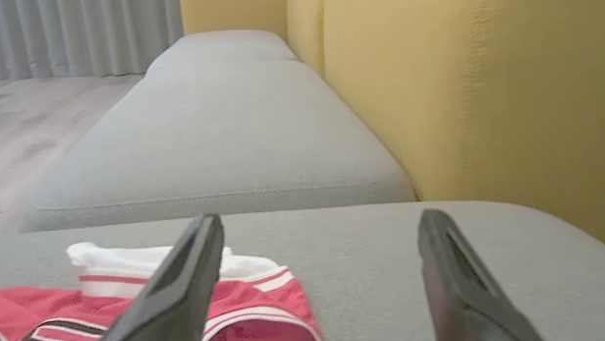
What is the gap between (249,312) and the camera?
26.8cm

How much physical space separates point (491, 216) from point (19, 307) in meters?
0.420

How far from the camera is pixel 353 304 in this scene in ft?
1.110

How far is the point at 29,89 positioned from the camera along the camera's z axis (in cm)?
313.8

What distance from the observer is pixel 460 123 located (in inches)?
25.14

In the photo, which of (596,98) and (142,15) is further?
(142,15)

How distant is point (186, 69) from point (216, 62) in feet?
0.556

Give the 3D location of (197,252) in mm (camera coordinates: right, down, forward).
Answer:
(-20, 16, 92)

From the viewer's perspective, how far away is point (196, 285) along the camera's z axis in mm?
86

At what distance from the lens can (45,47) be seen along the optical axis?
3443 millimetres

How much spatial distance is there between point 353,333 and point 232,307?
3.23 inches

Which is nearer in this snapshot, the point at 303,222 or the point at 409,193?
the point at 303,222

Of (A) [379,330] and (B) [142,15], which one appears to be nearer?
(A) [379,330]

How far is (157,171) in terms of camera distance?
27.42 inches

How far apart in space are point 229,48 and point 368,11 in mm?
994

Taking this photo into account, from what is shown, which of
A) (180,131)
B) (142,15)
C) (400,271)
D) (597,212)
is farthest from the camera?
(142,15)

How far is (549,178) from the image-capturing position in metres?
0.647

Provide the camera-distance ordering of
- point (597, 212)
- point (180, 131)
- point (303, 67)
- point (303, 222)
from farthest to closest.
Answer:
point (303, 67) → point (180, 131) → point (597, 212) → point (303, 222)

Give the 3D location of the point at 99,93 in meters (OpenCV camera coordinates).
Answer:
(-1.222, -0.461, 2.958)

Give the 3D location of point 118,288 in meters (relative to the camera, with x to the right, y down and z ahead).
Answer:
(-0.115, 0.074, 0.301)

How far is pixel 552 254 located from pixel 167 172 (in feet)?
1.641

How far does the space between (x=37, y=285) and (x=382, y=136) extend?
0.665 meters

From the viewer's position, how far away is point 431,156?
0.692 metres
